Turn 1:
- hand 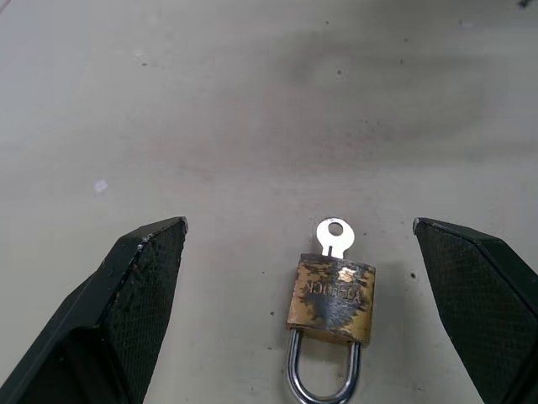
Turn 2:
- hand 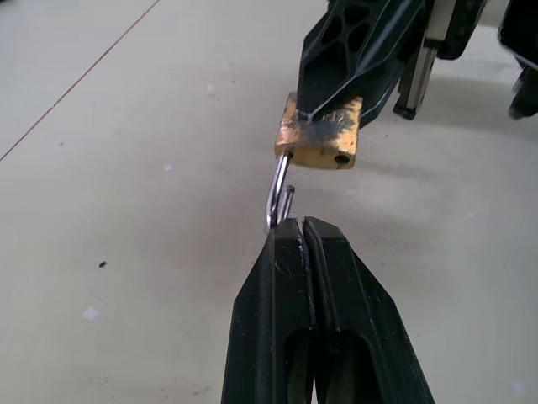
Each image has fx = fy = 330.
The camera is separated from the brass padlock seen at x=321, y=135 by 0.098 m.
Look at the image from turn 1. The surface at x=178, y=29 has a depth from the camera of 0.184 m.
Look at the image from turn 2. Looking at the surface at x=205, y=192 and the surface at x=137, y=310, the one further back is the surface at x=205, y=192.
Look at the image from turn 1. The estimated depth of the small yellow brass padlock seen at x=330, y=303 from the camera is 0.095 m.
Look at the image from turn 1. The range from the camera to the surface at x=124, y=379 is 0.064 m.
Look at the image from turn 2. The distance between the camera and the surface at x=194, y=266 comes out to 0.154 m.
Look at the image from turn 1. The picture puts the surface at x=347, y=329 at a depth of 0.092 m.
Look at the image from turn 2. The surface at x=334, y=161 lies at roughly 0.101 m from the camera.
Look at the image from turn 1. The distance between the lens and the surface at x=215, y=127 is 0.149 m.
